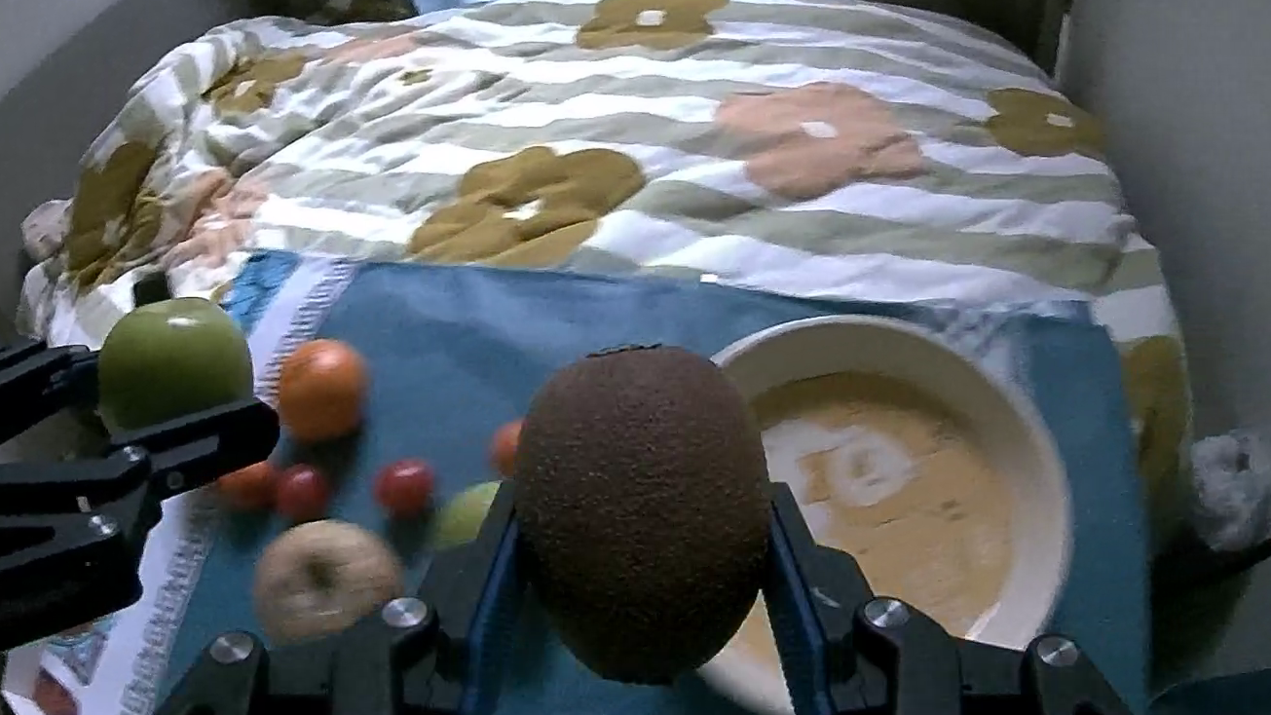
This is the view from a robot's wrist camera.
Camera distance of the bowl near (921,466)?
(A) 11 inches
(B) 16 inches
(A) 11 inches
Depth to the brown kiwi near (640,488), please.
(A) 2 inches
(B) 3 inches
(B) 3 inches
Would a ruler show the brown kiwi near (640,488) as wider than 3 inches?
(A) Yes
(B) No
(B) No
